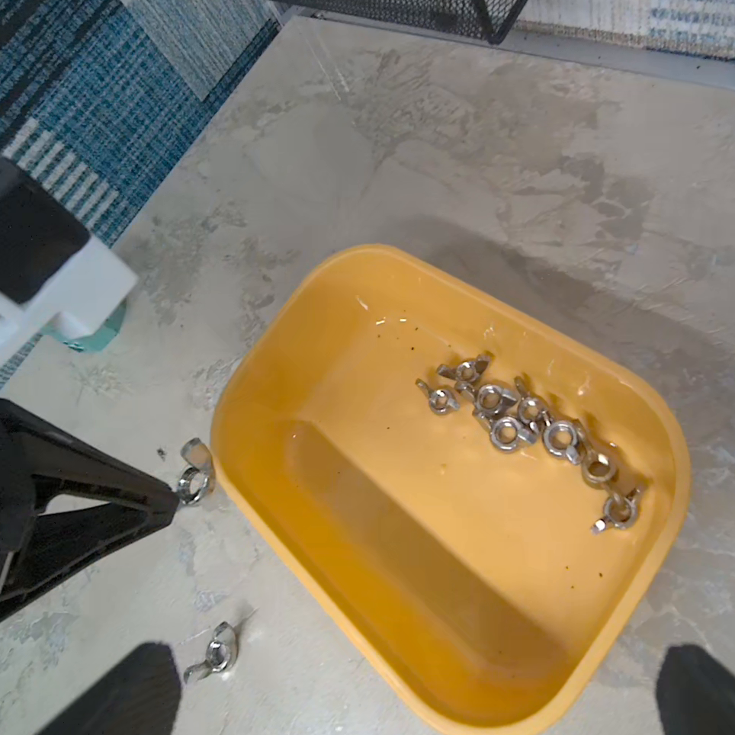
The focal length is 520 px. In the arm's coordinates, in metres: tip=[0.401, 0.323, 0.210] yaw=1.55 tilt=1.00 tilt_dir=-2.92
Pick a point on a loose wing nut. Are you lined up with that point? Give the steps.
Loose wing nut: at (216, 652)
Where the gripper would land if lowered vertically: (551, 679)
Gap right in the image: about -0.211 m
Gap up in the image: about 0.013 m
Image right, in the arm's axes = (cos(yaw), sin(yaw)) = (cos(1.55), sin(1.55)) = (0.021, 1.000)
Image up, in the arm's axes = (-sin(yaw), cos(yaw)) = (-1.000, 0.021)
Move = gap right * image right + gap up * image up = -0.211 * (0.021, 1.000) + 0.013 * (-1.000, 0.021) = (-0.017, -0.211) m
New position = tip + move = (0.401, 0.323) + (-0.017, -0.211) = (0.384, 0.112) m
Distance to move = sqrt((-0.017)^2 + (-0.211)^2) = 0.212 m
Lined up (within 0.02 m)? 0.212 >= 0.02, so no
